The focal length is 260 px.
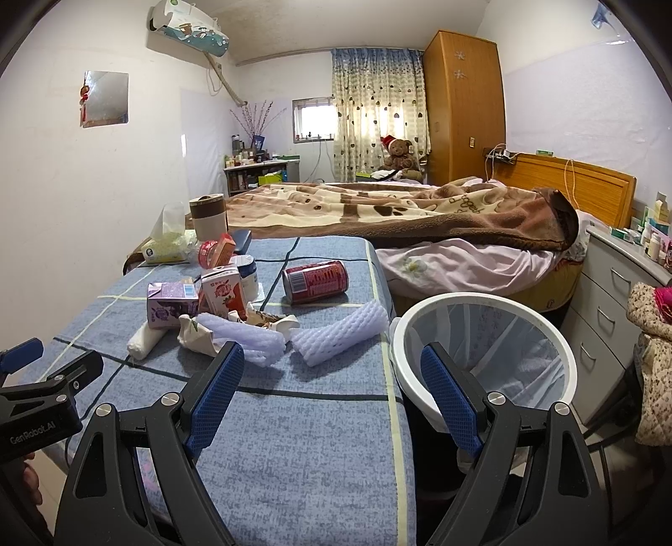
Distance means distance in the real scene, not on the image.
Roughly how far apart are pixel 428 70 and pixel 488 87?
28.47 inches

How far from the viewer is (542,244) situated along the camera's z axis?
0.623 meters

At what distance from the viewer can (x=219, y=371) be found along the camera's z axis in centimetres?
8.8

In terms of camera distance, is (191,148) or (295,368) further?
(191,148)

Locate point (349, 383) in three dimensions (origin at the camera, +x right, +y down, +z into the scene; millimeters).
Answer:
(19, 100, 233)

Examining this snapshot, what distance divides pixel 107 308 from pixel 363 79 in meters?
2.947

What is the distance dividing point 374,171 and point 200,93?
1.994m

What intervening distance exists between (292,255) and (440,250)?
0.423 metres

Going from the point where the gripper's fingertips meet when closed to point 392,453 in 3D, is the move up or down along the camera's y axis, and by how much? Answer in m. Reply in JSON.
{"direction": "down", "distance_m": 0.099}

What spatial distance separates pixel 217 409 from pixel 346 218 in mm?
940

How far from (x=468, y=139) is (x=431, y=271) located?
1.767 m

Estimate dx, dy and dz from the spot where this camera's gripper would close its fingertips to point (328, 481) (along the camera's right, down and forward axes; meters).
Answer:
(-0.002, 0.110, 0.015)

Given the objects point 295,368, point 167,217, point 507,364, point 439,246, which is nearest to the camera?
point 295,368

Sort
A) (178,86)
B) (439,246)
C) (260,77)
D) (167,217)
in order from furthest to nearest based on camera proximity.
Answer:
1. (260,77)
2. (178,86)
3. (439,246)
4. (167,217)

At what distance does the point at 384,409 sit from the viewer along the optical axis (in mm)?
203

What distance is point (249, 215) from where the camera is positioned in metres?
1.070

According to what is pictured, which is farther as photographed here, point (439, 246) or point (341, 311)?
point (439, 246)

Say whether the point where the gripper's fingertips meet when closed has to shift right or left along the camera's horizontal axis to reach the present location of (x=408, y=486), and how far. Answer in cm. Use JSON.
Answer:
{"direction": "right", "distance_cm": 5.6}

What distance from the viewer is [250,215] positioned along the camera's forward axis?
42.12 inches

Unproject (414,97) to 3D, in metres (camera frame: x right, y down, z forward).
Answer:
(0.902, -1.919, 2.147)

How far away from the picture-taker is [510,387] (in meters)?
0.295

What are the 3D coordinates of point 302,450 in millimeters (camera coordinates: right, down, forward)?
(-22, 135, 171)

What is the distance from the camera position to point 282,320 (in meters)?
0.280

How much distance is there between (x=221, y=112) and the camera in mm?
2139

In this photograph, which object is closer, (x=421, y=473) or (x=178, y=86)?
(x=421, y=473)

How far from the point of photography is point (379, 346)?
0.275 m

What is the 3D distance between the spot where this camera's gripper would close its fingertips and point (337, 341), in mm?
133
